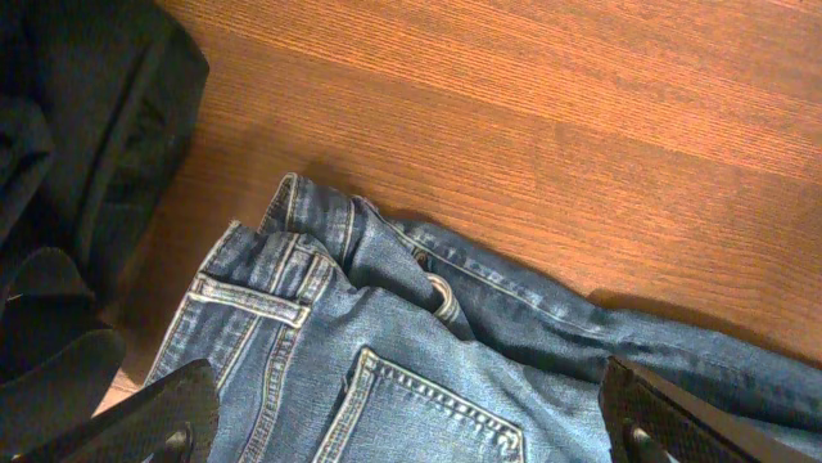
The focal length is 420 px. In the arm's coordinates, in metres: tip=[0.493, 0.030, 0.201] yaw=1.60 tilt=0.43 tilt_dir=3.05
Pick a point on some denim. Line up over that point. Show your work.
Denim: pixel (398, 351)
Going straight down, the gripper lands at: (400, 277)
Error right in the image ≈ -0.001 m
Error up in the image ≈ -0.044 m
Image right, in the arm's axes = (cos(yaw), sin(yaw)) = (cos(1.60), sin(1.60)) = (-0.029, 1.000)
Image up, in the arm's axes = (-sin(yaw), cos(yaw)) = (-1.000, -0.029)
Move = error right * image right + error up * image up = -0.001 * (-0.029, 1.000) + (-0.044) * (-1.000, -0.029) = (0.044, 0.000) m
Goal = tip + move = (0.493, 0.030) + (0.044, 0.000) = (0.537, 0.030) m
Length of the move = sqrt(0.044^2 + 0.000^2) = 0.044 m
Already lined up (within 0.02 m)? 0.044 >= 0.02, so no
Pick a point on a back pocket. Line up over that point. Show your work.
Back pocket: pixel (403, 419)
Going straight down, the gripper lands at: (400, 277)
Error right in the image ≈ 0.002 m
Error up in the image ≈ -0.086 m
Image right, in the arm's axes = (cos(yaw), sin(yaw)) = (cos(1.60), sin(1.60)) = (-0.029, 1.000)
Image up, in the arm's axes = (-sin(yaw), cos(yaw)) = (-1.000, -0.029)
Move = error right * image right + error up * image up = 0.002 * (-0.029, 1.000) + (-0.086) * (-1.000, -0.029) = (0.086, 0.004) m
Goal = tip + move = (0.493, 0.030) + (0.086, 0.004) = (0.579, 0.034) m
Length of the move = sqrt(0.086^2 + 0.004^2) = 0.086 m
Already lined up (within 0.02 m)? 0.086 >= 0.02, so no
